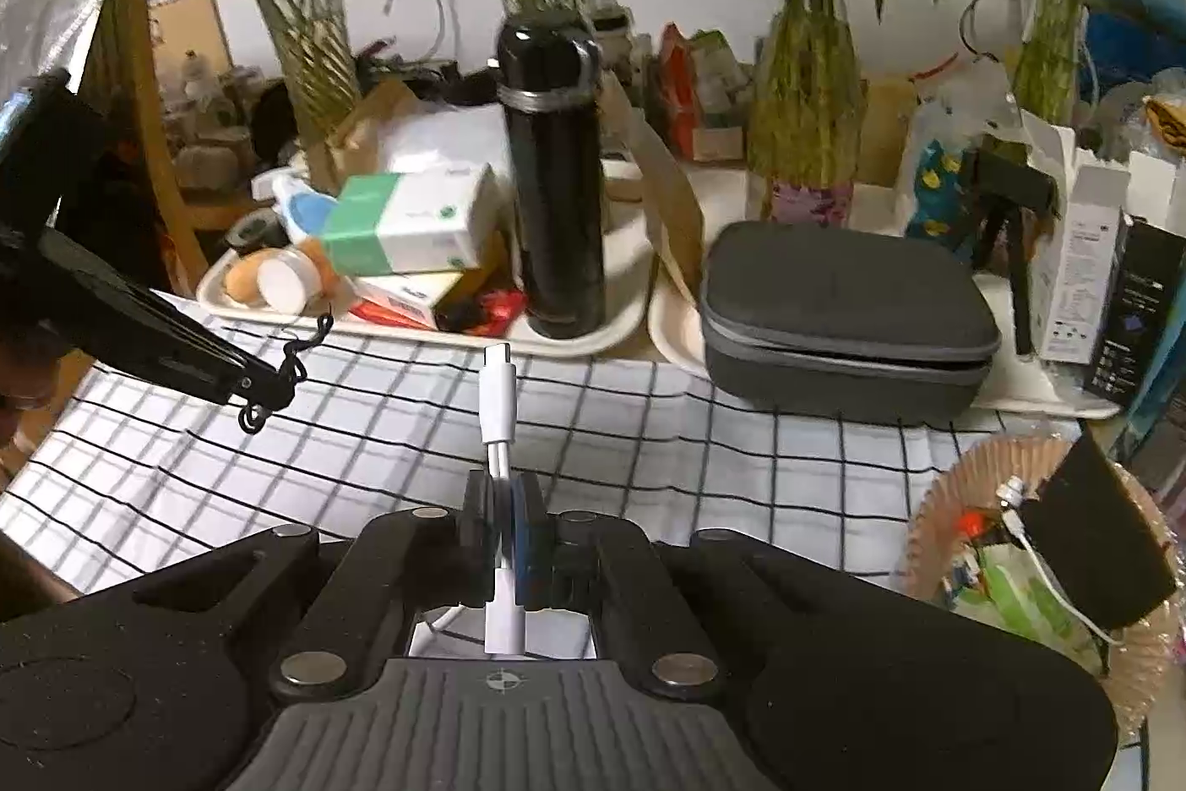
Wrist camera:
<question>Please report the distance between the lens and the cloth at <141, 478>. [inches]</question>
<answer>16</answer>
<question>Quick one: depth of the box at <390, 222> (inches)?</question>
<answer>19</answer>
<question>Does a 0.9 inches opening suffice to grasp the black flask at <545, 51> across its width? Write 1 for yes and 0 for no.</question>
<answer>0</answer>
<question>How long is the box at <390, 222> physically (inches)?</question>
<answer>5</answer>
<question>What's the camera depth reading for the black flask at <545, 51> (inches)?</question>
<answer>13</answer>
